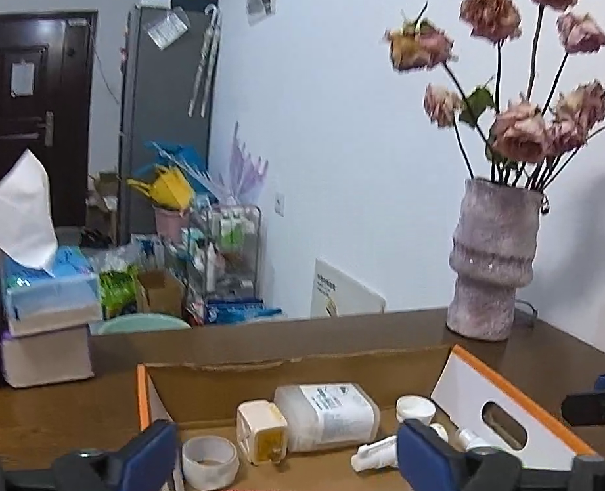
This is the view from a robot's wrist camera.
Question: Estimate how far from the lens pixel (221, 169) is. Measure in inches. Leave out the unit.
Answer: 108.9

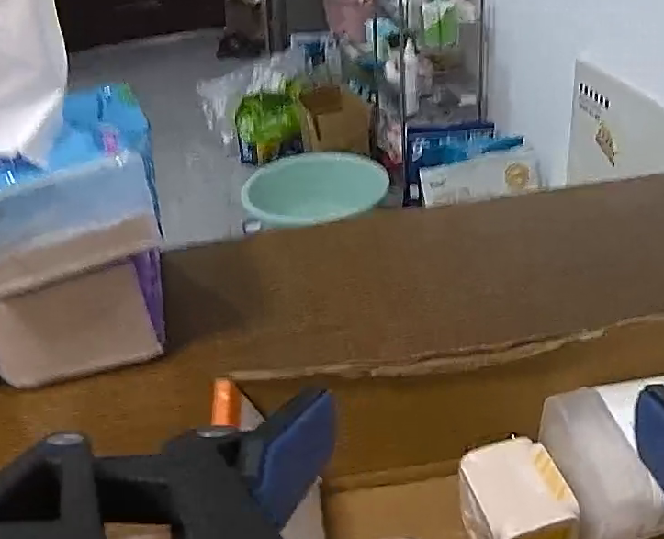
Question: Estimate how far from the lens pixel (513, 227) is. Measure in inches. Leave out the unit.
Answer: 18.2

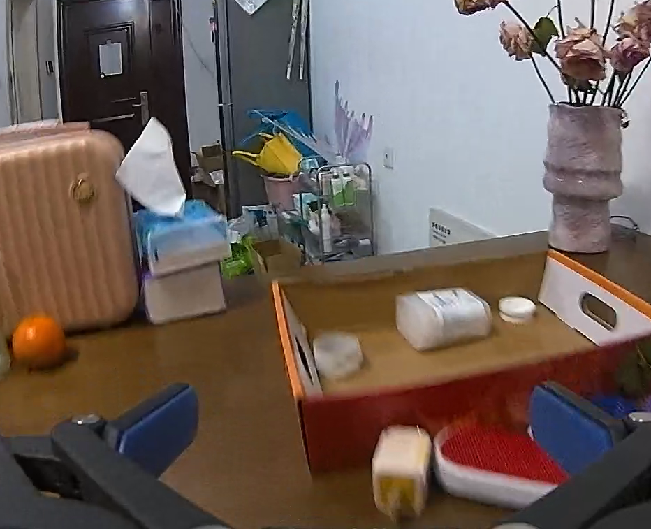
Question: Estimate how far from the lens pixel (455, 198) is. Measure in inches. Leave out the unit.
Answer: 63.8

